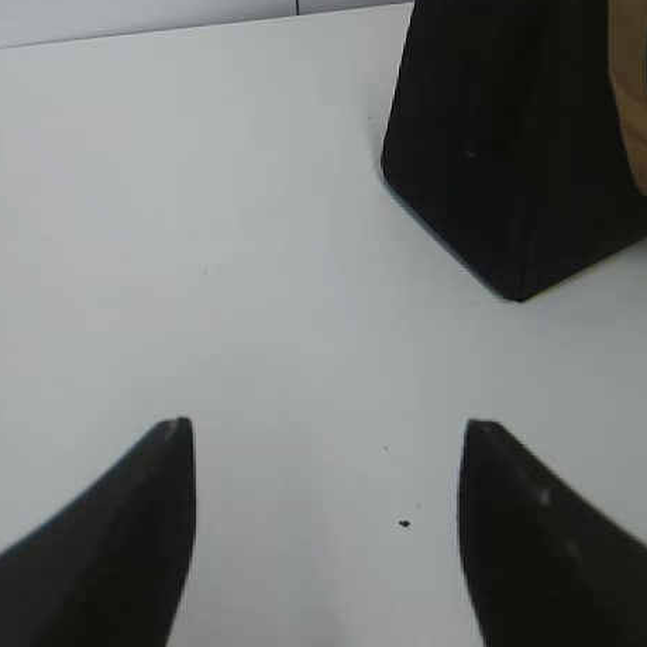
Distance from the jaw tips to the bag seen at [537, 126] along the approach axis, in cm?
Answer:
approx. 25 cm
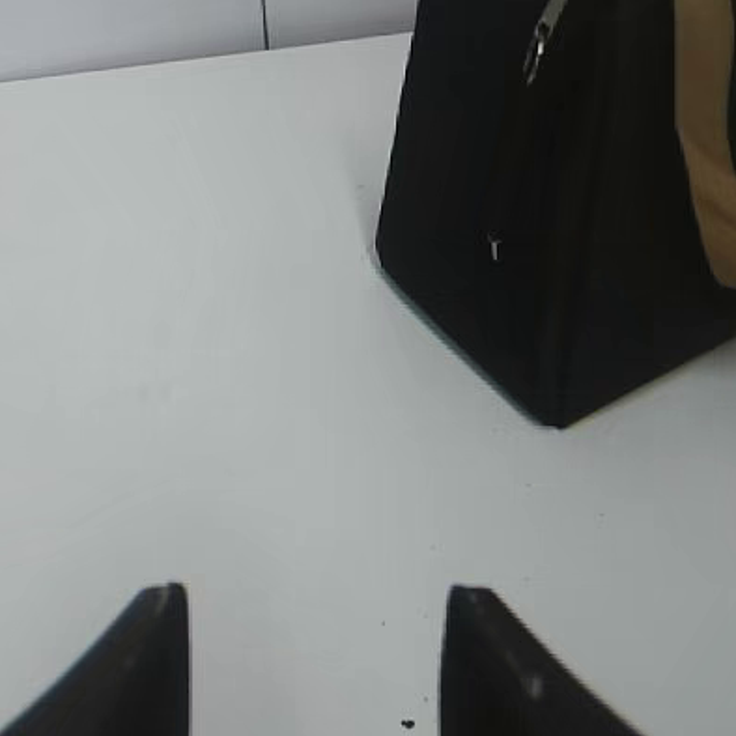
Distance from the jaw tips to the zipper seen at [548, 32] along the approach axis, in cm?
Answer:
approx. 25 cm
